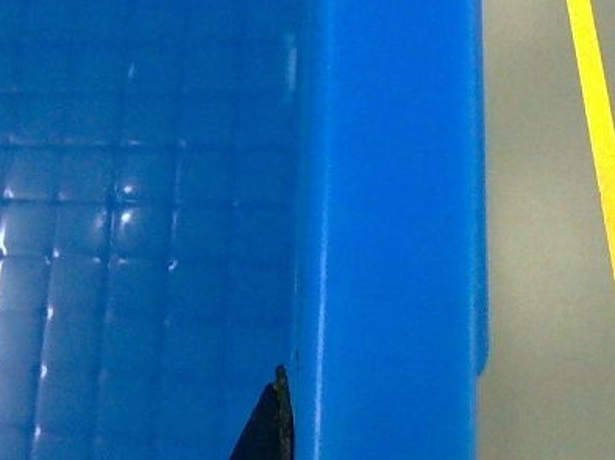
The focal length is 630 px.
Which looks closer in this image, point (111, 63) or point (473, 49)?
point (473, 49)

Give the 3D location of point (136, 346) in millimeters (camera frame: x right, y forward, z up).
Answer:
(-59, 209, -40)

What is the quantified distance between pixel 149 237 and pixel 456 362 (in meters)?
0.171

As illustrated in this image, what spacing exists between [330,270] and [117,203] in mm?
173

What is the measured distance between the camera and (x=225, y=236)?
0.217 meters

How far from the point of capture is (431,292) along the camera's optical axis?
6.3cm

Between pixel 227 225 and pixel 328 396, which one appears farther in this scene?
pixel 227 225

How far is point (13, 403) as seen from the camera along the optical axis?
205 mm

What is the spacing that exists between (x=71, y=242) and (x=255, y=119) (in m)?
0.080

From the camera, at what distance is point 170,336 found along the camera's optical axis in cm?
21.0

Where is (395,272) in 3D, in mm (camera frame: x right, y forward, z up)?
(9, 63, -4)

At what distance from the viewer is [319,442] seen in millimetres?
61

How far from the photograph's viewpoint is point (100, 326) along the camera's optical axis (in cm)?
21.1

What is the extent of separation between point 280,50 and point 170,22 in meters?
0.043

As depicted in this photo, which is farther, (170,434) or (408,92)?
(170,434)

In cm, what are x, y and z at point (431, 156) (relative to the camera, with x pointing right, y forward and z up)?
(1.2, 6.5, 0.7)

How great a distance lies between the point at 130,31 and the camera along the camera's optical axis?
9.11 inches

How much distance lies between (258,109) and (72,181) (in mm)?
73

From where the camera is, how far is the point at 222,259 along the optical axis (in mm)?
215

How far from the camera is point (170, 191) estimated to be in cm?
22.1

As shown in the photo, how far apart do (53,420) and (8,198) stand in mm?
82
